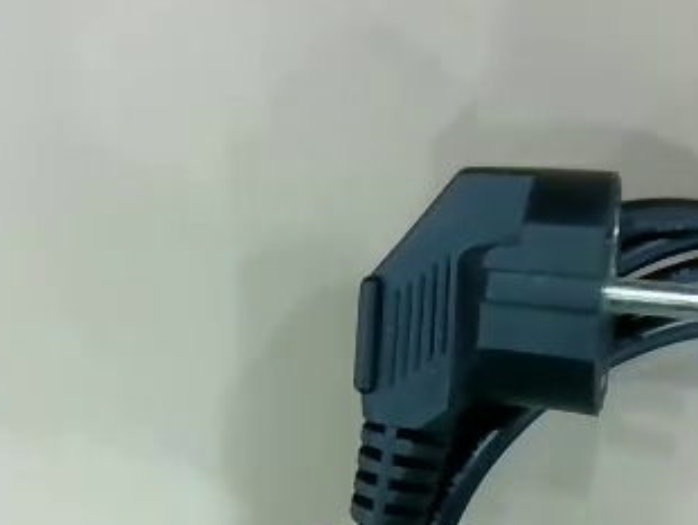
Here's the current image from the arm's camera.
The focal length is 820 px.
depth of the spot at (343, 449): 169 mm
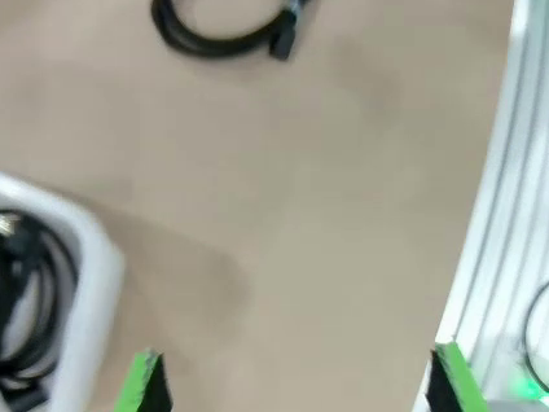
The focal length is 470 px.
depth of the spot at (317, 356): 382 mm
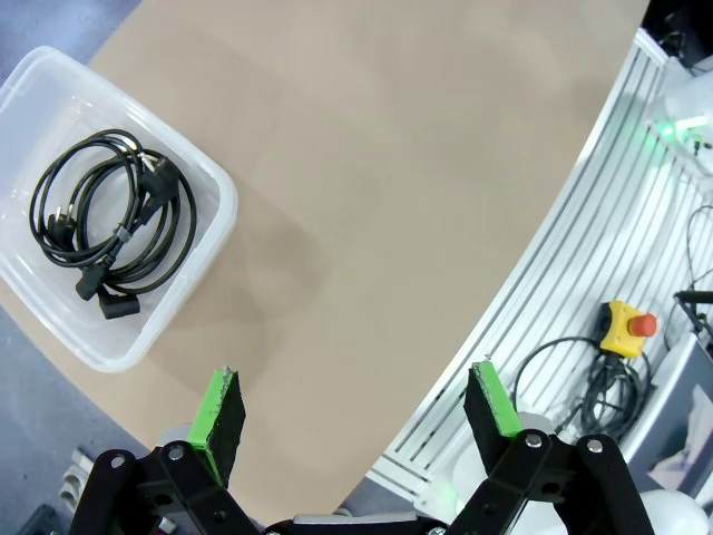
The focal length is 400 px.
depth of the spot at (175, 388): 413 mm
